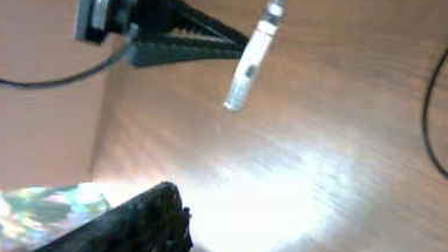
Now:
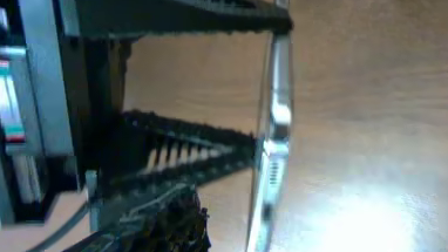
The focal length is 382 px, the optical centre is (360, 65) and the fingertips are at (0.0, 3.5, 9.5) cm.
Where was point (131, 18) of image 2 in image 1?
out of view
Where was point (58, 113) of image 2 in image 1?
out of view
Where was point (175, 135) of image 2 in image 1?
[195, 20]
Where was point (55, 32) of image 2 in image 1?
out of view
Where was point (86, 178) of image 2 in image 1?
[130, 27]
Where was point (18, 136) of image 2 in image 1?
out of view
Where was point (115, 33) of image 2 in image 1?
out of view
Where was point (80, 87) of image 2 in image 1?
out of view
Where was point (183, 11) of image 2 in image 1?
out of view
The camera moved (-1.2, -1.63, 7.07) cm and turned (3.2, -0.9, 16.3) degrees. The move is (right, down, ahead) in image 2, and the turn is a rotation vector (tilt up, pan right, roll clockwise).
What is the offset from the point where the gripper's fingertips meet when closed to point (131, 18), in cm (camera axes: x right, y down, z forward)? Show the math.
Same point in image 1: out of view, so can't triangulate
Depth by eye ≈ 12.8 cm
Right of the camera = (x - centre x) * depth / focal length = (131 - 360) * 12.8 / 382 = -7.7 cm
Down from the camera = (y - centre y) * depth / focal length = (18 - 65) * 12.8 / 382 = -1.6 cm
From the fingertips = (right, down, depth) - fingertips = (-7.7, -1.6, 12.8) - (0.0, 3.5, 9.5) = (-7.7, -5.1, 3.3) cm
If I closed now, would that point be between the fingertips? no
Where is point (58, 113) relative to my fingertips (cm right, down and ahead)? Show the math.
Same point in image 1: out of view, so can't triangulate
Depth by eye ≈ 13.1 cm
Right of the camera ≈ -10.5 cm
Down from the camera ≈ 1.7 cm
From the fingertips = (right, down, depth) - fingertips = (-10.5, 1.7, 13.1) - (0.0, 3.5, 9.5) = (-10.5, -1.8, 3.6) cm
If I closed now, would that point be between the fingertips? no
